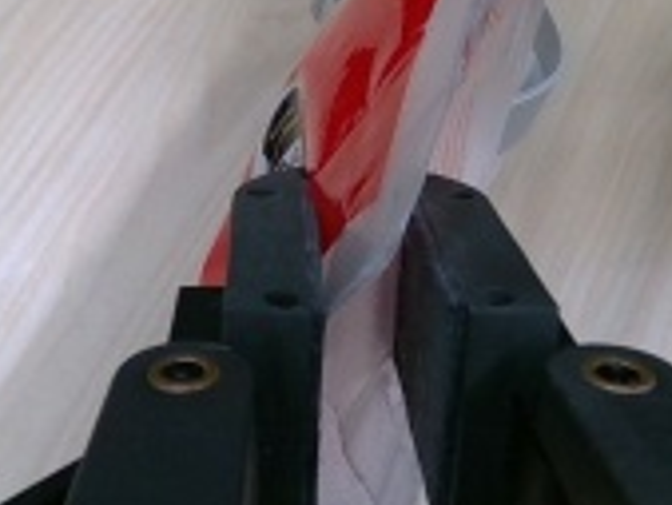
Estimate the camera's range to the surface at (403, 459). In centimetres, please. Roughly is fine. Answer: 12 cm
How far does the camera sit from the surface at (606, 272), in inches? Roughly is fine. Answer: 15 in
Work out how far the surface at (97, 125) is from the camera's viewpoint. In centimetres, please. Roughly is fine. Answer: 37 cm
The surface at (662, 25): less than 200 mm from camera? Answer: no
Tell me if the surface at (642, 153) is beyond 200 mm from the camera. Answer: yes
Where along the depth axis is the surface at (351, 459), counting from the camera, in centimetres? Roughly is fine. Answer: 11 cm
